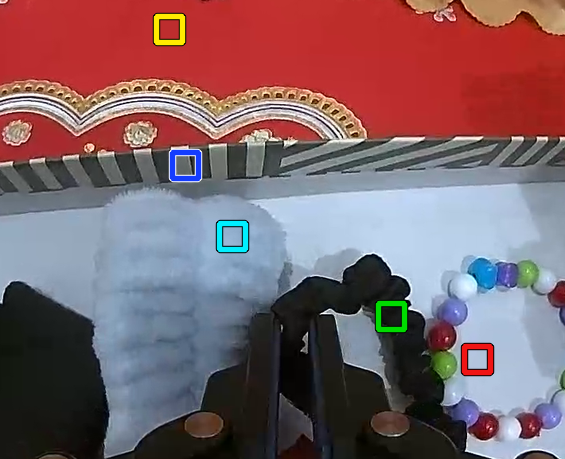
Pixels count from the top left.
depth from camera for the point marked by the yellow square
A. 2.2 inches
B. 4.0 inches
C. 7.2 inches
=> C
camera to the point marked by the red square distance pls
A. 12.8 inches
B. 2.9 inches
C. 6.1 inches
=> C
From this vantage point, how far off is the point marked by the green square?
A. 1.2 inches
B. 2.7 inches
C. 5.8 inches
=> C
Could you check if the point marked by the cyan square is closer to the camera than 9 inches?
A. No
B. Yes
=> B
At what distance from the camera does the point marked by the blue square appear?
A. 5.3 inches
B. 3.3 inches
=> A
